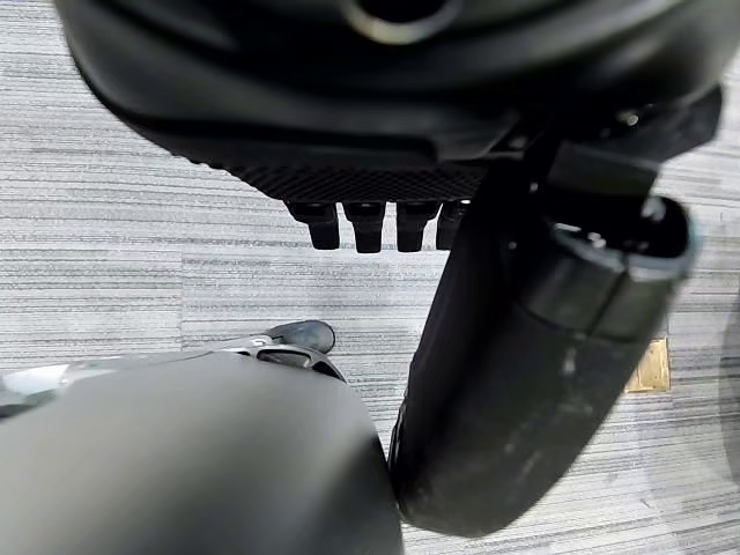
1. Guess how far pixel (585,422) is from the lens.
It's 5.4 cm away.
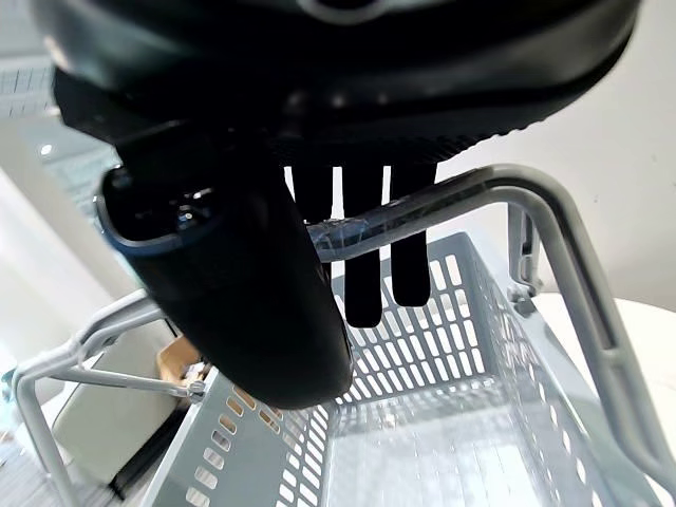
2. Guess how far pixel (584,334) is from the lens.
It's 9.4 cm away.
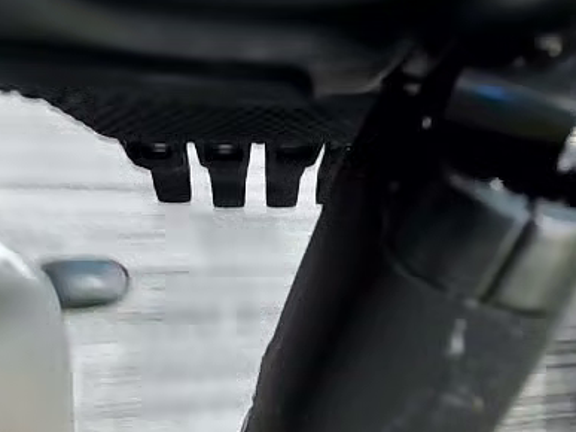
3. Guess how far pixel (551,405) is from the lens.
It's 77.8 cm away.
